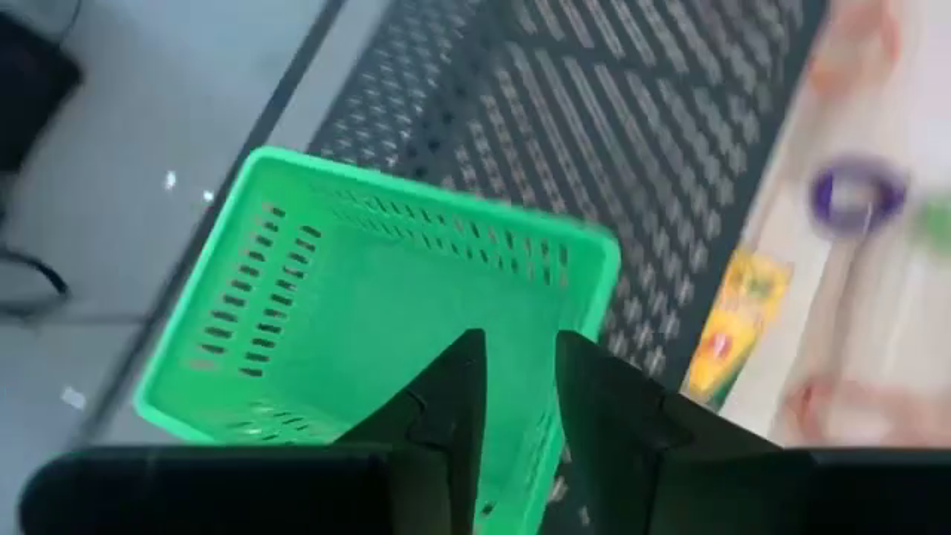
What direction, left or right, puts the gripper in line with the green basket near (361, 262)?
left

If the end effector travels 20 cm straight along where it's pointed, does it stop short of the green basket near (361, 262)?
no

